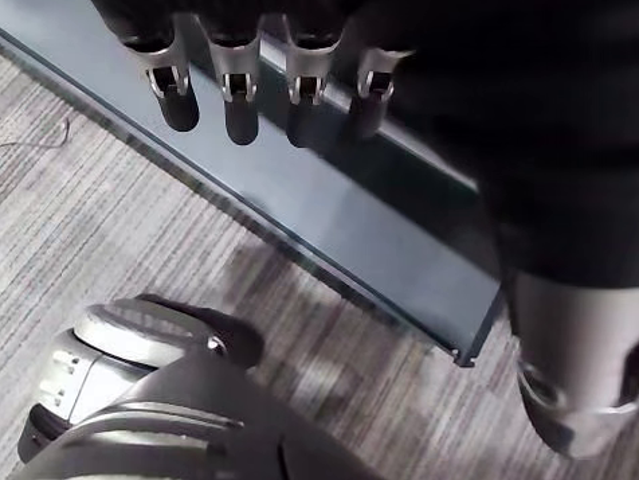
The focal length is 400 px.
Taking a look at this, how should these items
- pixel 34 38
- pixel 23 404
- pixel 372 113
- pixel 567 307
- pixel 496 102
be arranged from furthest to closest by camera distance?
pixel 23 404
pixel 34 38
pixel 372 113
pixel 567 307
pixel 496 102

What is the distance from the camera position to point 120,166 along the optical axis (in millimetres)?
549

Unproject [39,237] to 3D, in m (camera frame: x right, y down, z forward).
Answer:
(-0.368, -0.003, 0.513)

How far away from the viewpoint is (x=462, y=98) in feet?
0.230

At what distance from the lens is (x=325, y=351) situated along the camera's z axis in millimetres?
570

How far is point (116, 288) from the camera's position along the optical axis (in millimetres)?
524

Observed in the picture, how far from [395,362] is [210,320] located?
0.266 m

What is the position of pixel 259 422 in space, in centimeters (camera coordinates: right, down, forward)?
(-3.0, 9.2, 20.6)

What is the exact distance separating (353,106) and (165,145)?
1.075ft

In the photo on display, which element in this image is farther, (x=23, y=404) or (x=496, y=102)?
(x=23, y=404)

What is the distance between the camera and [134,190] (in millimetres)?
548

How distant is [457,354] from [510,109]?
0.441 meters

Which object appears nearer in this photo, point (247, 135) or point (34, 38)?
point (247, 135)

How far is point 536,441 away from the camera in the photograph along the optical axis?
0.613 meters

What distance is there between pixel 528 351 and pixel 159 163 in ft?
1.806

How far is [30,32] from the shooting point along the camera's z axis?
0.419 meters

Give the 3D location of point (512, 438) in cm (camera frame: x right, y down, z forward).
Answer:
(27.1, 28.1, 60.6)

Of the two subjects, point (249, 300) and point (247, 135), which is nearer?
point (247, 135)

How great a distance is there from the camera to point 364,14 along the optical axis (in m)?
0.068

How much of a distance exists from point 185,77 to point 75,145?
0.508 meters

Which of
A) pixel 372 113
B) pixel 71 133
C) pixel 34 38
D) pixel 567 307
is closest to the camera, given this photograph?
pixel 567 307

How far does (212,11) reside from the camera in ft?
0.280

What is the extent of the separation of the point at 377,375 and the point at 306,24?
1.795 ft
